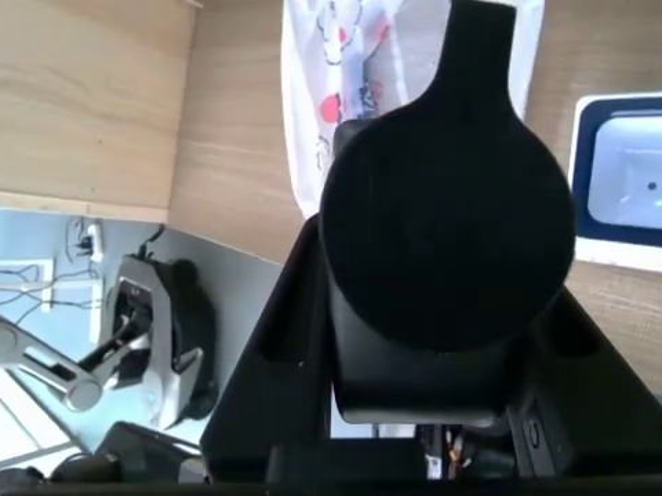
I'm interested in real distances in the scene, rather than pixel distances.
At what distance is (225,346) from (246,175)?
1.19 meters

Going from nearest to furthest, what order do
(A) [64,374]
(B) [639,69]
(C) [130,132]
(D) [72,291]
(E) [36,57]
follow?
(B) [639,69], (E) [36,57], (C) [130,132], (A) [64,374], (D) [72,291]

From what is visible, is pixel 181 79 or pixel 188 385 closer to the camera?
pixel 181 79

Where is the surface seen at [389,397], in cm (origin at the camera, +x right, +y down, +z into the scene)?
(1.2, 3.0, 9.0)

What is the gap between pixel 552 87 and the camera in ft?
1.16

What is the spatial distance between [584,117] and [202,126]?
0.55m

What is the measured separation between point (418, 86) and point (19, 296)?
2753 mm

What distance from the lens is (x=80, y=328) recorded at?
2.34m

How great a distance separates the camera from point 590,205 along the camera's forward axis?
284mm

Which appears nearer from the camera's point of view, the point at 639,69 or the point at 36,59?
the point at 639,69

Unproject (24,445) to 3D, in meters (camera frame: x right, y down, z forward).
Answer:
(-1.629, 1.057, 2.550)

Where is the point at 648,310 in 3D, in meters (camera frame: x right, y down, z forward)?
(0.230, 0.045, 0.310)

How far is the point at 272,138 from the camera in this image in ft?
1.90

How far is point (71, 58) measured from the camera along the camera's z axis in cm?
58.9

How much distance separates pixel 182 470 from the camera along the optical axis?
0.56m

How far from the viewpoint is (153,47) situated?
0.66 metres

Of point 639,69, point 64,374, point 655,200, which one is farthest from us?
point 64,374

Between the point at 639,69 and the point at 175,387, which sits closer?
the point at 639,69

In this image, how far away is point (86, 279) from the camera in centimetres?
234.1

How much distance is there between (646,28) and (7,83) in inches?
25.45

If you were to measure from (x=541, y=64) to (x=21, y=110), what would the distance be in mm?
578

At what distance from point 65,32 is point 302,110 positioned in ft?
1.17

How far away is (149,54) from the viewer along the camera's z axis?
65.6 centimetres
